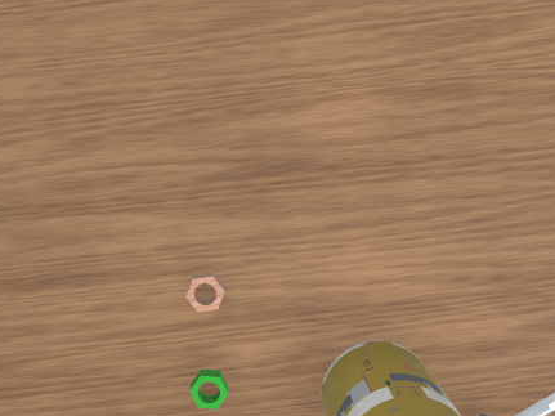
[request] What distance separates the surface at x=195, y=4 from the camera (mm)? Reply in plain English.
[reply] In this image, the depth of the surface at x=195, y=4 is roughly 311mm.
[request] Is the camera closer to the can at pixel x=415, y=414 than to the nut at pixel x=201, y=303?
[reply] yes
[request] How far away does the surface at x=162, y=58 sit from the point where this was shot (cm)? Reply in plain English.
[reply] Looking through the camera, the surface at x=162, y=58 is about 31.4cm away.
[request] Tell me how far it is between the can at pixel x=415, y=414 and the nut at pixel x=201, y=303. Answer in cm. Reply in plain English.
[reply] The vector from the can at pixel x=415, y=414 to the nut at pixel x=201, y=303 has a length of 11.3cm.
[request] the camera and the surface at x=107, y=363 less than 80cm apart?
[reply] yes
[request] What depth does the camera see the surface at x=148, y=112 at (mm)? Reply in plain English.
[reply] In this image, the depth of the surface at x=148, y=112 is roughly 317mm.
